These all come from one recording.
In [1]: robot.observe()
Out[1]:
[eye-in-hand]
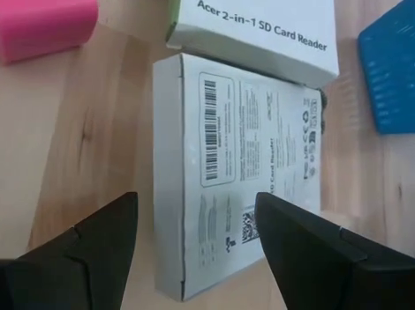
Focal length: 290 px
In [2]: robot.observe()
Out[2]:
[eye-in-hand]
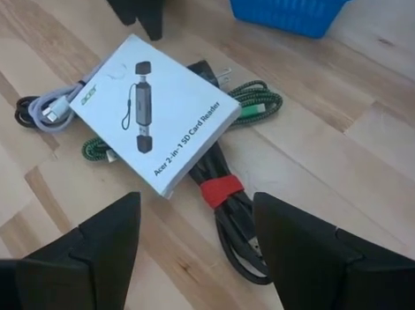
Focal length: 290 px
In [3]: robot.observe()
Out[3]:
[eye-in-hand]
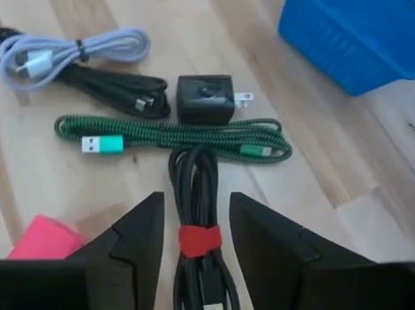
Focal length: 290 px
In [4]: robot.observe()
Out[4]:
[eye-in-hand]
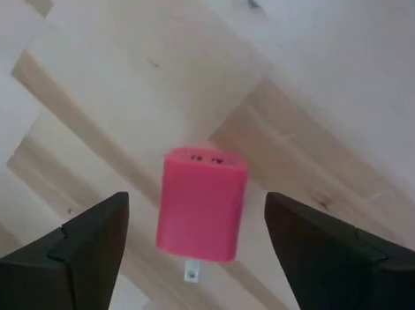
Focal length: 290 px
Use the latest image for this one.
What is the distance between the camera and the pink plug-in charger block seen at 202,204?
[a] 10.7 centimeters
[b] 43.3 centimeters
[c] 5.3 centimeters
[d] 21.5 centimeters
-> [a] 10.7 centimeters
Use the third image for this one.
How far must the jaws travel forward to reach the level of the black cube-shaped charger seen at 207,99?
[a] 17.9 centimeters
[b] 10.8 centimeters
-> [b] 10.8 centimeters
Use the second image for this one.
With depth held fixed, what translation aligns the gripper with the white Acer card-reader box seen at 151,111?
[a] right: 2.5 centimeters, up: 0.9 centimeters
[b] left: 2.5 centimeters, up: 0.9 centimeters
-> [b] left: 2.5 centimeters, up: 0.9 centimeters
